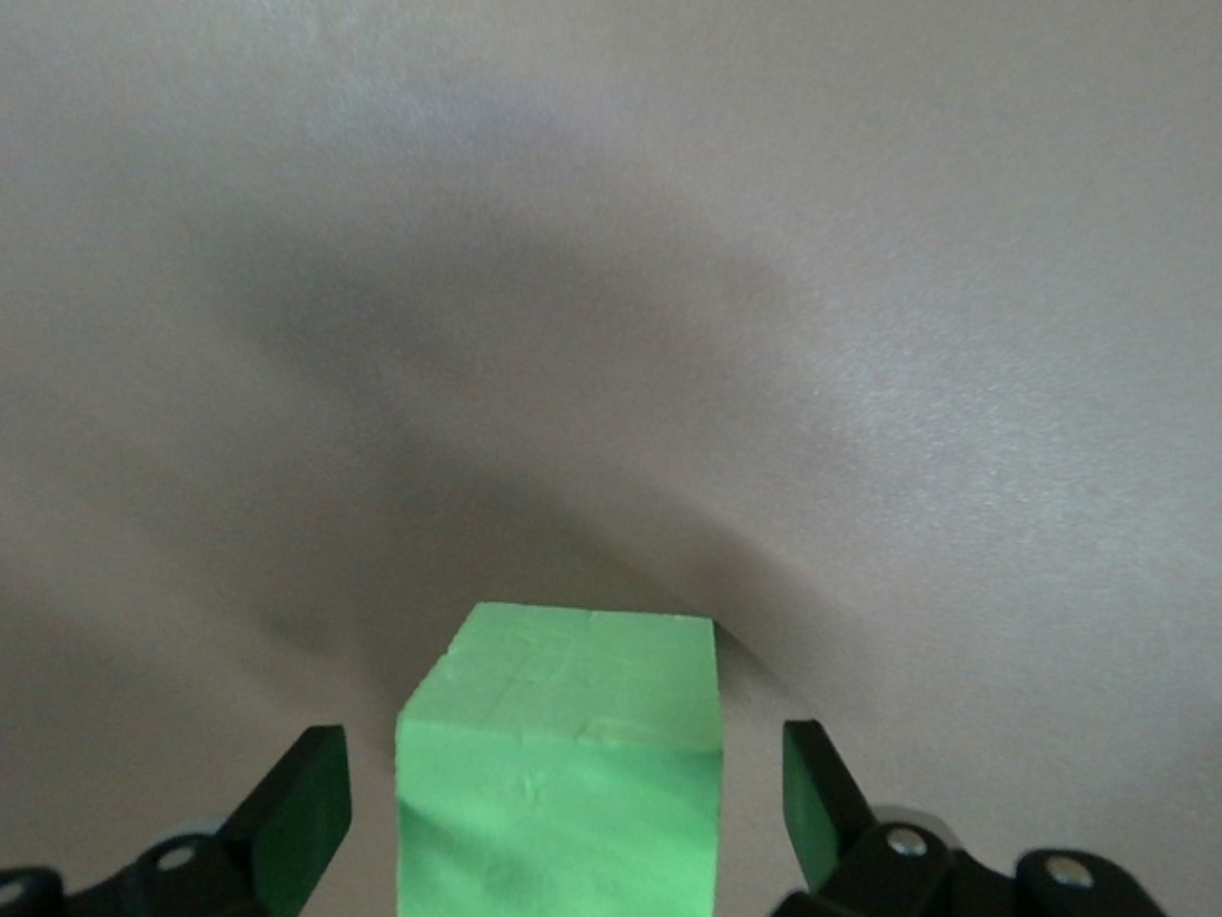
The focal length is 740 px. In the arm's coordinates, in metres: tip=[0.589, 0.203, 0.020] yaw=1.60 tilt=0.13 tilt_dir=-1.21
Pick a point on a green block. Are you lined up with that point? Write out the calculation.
Green block: at (564, 765)
Spot straight below the gripper: (566, 730)
Offset right in the picture ≈ 0.006 m
Offset up in the picture ≈ 0.013 m, ignoring height (the point only appears below the landing spot because of the viewpoint)
Picture right, in the arm's axes = (cos(yaw), sin(yaw)) = (cos(1.60), sin(1.60)) = (-0.029, 1.000)
Picture up, in the arm's axes = (-sin(yaw), cos(yaw)) = (-1.000, -0.029)
Move = offset right × picture right + offset up × picture up = 0.006 × (-0.029, 1.000) + 0.013 × (-1.000, -0.029) = (-0.013, 0.006) m
Goal = tip + move = (0.589, 0.203) + (-0.013, 0.006) = (0.576, 0.209) m
Length of the move = √((-0.013)² + 0.006²) = 0.014 m
Lined up (within 0.02 m)? 0.014 < 0.02, so yes
